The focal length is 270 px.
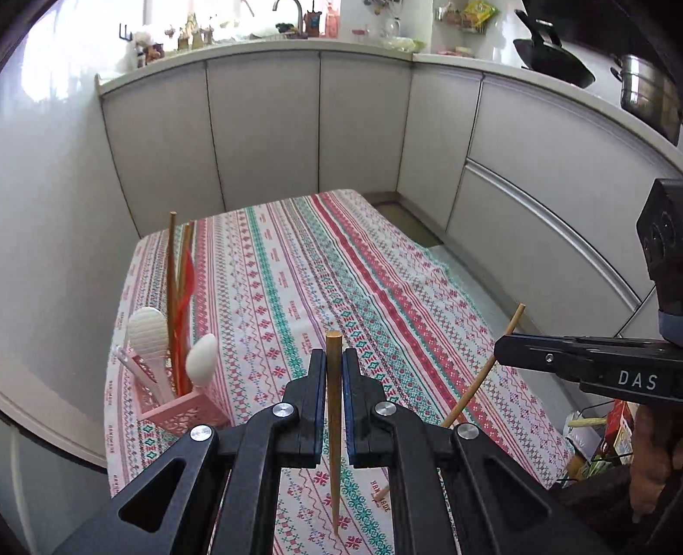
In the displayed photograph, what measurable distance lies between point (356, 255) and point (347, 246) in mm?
28

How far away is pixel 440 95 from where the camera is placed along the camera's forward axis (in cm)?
78.4

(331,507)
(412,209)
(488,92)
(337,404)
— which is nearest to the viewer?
(337,404)

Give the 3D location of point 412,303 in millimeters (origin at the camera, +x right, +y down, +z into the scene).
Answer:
(111, 40, 406)

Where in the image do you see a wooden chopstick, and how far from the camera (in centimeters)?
[333,431], 12.0 centimeters

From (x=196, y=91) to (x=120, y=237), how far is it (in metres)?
0.57

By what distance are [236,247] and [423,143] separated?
889mm

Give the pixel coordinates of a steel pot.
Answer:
(647, 96)

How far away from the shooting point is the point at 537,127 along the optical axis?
1.629 ft

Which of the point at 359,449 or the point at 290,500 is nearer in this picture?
the point at 359,449

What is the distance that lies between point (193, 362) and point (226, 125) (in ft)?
2.95

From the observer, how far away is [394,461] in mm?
59

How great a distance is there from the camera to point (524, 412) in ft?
0.88

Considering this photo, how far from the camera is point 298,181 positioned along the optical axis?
1043 mm

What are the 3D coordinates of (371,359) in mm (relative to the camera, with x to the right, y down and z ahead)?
(40, 107, 334)

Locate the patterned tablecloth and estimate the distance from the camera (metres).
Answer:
(326,279), 0.445 metres

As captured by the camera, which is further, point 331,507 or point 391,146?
point 391,146

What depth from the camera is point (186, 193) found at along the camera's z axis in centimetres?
86.7

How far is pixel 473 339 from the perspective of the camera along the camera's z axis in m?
0.36

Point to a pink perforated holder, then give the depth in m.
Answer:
[187, 409], 0.202 m

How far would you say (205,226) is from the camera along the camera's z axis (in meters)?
0.55

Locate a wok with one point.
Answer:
[556,57]
